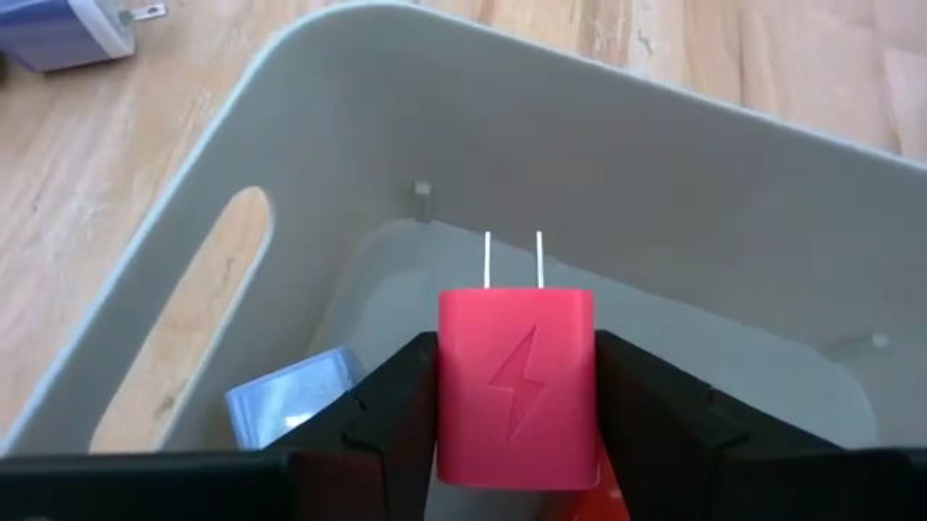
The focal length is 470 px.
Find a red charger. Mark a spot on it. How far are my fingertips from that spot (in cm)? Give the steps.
Where the fingertips would meet: at (510, 348), depth ≈ 11.0 cm
Red charger: at (516, 384), depth ≈ 9.1 cm
Ahead = object depth - fingertip depth = 9.1 - 11.0 = -1.9 cm
Right of the fingertips ≈ -0.1 cm
Down from the fingertips ≈ 0.4 cm
Straight-line distance = √(ahead² + right² + down²) = √((-1.9)² + (-0.1)² + 0.4²) = 1.9 cm
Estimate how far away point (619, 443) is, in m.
0.087
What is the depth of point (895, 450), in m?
0.037
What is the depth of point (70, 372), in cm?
6.3
